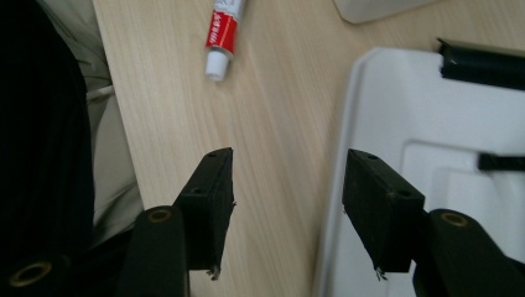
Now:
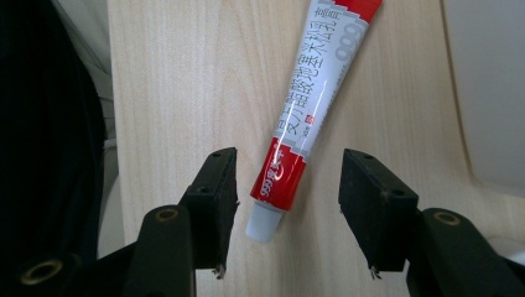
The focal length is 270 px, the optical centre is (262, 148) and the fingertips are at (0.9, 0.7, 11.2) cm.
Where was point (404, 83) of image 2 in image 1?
out of view
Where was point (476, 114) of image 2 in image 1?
out of view
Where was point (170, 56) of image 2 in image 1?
out of view
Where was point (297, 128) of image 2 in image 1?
[226, 0]
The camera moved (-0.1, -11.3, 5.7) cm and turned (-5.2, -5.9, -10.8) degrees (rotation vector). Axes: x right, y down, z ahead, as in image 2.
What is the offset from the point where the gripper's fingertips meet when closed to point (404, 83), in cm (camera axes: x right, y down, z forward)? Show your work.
Same point in image 1: out of view, so can't triangulate
Depth by eye ≈ 13.9 cm
Right of the camera = (x - centre x) · depth / focal length = (404 - 262) · 13.9 / 270 = 7.3 cm
Down from the camera = (y - centre y) · depth / focal length = (83 - 148) · 13.9 / 270 = -3.3 cm
From the fingertips = (right, down, depth) - fingertips = (7.3, -3.3, 13.9) - (0.9, 0.7, 11.2) = (6.4, -4.0, 2.7) cm
Would the fingertips close on that exact spot? no
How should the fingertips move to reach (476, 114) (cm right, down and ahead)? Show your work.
Same point in image 1: out of view, so can't triangulate
Depth by eye ≈ 12.2 cm
Right of the camera = (x - centre x) · depth / focal length = (476 - 262) · 12.2 / 270 = 9.7 cm
Down from the camera = (y - centre y) · depth / focal length = (114 - 148) · 12.2 / 270 = -1.5 cm
From the fingertips = (right, down, depth) - fingertips = (9.7, -1.5, 12.2) - (0.9, 0.7, 11.2) = (8.8, -2.2, 1.0) cm
Would the fingertips close on that exact spot? no
